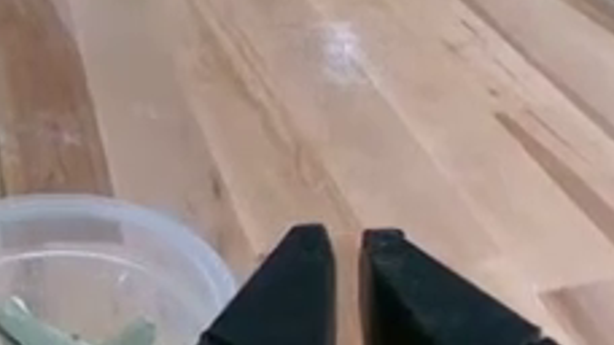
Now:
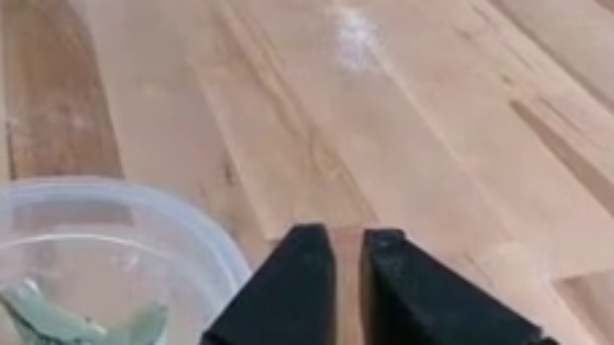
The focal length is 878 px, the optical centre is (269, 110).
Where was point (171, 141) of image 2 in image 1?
[159, 156]
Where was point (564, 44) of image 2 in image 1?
[550, 56]
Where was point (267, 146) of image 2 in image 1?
[256, 161]
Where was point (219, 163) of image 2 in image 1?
[208, 178]
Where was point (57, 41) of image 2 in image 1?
[46, 57]
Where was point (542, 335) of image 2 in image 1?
on the gripper
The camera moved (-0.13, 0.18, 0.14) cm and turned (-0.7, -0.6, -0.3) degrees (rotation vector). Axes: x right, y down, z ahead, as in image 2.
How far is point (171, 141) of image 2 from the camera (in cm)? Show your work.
Match in image 1: (159, 156)
Lens distortion: small
Without the rotation = (159, 156) rotated by (0.7, 0.6, 0.3) degrees = (168, 145)
Shift in y = 145 - 141 = 4 px, too small to triangulate
Estimated depth ≈ 37.2 cm
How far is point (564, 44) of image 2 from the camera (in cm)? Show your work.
Match in image 1: (550, 56)
Lens distortion: small
Without the rotation = (550, 56) rotated by (0.7, 0.6, 0.3) degrees = (561, 47)
Shift in x = 561 - 564 = -3 px, too small to triangulate
Estimated depth ≈ 46.2 cm
